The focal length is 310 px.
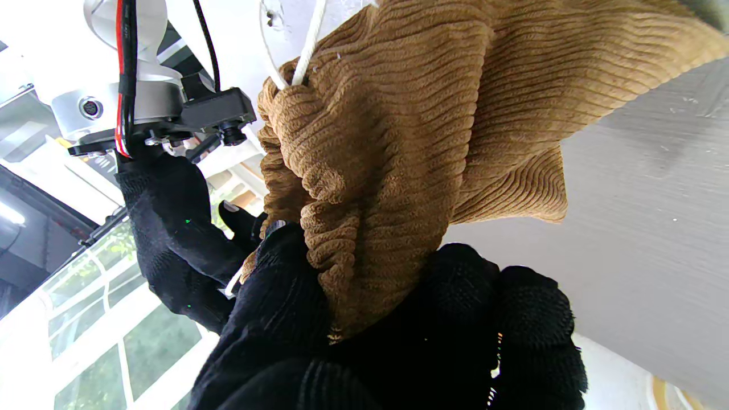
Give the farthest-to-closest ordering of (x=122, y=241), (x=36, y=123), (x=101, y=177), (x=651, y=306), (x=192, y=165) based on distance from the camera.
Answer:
(x=101, y=177) > (x=36, y=123) > (x=122, y=241) > (x=651, y=306) > (x=192, y=165)

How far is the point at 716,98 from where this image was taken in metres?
0.16

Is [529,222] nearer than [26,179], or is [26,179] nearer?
[529,222]

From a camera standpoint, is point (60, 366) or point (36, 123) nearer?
point (60, 366)

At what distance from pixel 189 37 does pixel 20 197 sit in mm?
3237

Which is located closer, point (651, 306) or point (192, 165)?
point (192, 165)

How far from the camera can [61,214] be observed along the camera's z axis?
293.2cm

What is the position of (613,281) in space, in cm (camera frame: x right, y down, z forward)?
(26.0, 6.4, 31.1)

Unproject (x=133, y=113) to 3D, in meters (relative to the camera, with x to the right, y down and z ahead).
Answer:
(-0.125, -0.059, 0.174)

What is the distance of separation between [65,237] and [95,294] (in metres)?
3.12

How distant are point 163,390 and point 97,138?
546 millimetres

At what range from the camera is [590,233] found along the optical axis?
289mm

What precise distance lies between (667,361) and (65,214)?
4.08 metres

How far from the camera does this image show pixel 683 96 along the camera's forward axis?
168 mm

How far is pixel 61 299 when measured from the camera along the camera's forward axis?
0.87 metres

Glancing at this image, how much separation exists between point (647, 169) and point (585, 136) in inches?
1.74

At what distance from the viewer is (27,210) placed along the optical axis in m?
2.78

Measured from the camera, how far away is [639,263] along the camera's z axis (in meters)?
0.27

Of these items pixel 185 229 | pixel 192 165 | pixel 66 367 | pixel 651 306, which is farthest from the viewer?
pixel 66 367

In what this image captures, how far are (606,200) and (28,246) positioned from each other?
161.77 inches

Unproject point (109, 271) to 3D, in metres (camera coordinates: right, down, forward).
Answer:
(-0.708, 0.154, 0.885)

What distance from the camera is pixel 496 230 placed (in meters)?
0.40

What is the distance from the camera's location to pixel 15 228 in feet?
8.91
